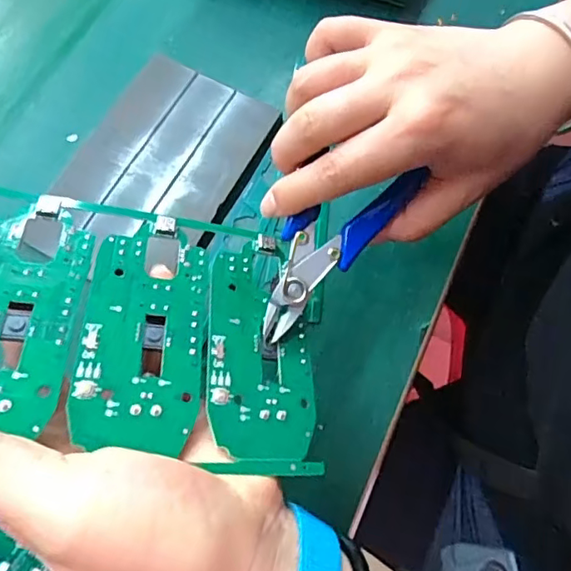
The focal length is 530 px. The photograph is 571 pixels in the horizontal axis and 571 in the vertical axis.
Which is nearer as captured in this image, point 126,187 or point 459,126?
point 459,126

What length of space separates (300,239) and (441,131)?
0.079m

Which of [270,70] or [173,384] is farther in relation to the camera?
[270,70]

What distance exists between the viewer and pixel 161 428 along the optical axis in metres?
0.205

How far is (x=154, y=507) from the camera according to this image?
0.554ft

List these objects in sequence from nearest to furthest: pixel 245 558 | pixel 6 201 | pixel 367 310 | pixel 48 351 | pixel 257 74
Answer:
1. pixel 245 558
2. pixel 48 351
3. pixel 6 201
4. pixel 367 310
5. pixel 257 74

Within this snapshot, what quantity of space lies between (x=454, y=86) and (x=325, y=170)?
0.061 meters

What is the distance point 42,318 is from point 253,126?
0.605ft

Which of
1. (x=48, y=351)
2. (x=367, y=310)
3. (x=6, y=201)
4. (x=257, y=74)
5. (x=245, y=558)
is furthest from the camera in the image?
(x=257, y=74)

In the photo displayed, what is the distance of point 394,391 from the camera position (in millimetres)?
309

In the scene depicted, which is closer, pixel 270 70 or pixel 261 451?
pixel 261 451

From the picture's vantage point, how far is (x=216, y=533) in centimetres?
17.5

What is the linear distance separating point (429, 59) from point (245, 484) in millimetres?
175

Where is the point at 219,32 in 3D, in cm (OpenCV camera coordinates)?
(-4.8, -18.2, 35.9)

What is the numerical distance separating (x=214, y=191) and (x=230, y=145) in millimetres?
33

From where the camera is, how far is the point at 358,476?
299 mm

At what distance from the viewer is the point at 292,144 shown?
0.214m

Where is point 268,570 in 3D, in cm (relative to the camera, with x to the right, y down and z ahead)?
(-0.4, 8.7, 18.6)

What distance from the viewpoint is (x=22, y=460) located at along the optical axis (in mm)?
167

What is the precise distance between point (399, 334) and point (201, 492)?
164mm

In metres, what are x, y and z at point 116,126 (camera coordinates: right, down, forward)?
(-0.109, -0.104, 0.339)

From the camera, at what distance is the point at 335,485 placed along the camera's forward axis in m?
0.298

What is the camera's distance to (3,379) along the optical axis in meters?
0.194
